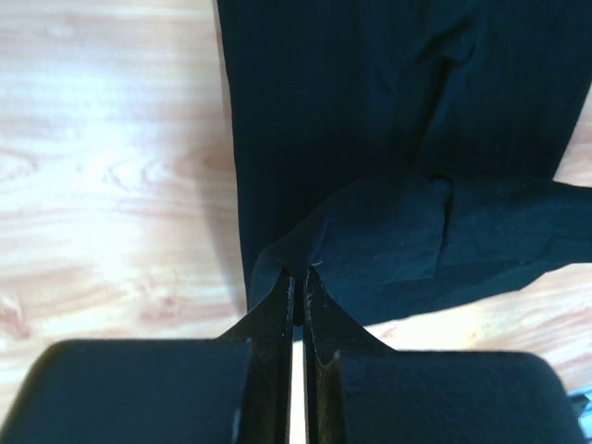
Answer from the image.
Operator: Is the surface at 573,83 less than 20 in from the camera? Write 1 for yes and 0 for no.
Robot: 1
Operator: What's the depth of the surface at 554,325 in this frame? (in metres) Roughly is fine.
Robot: 0.41 m
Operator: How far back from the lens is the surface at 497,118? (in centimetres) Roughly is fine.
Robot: 25 cm
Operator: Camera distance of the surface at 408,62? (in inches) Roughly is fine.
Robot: 8 in
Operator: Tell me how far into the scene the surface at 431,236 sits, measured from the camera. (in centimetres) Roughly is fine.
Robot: 18 cm
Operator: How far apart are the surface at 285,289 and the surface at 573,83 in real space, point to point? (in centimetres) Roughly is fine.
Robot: 27 cm
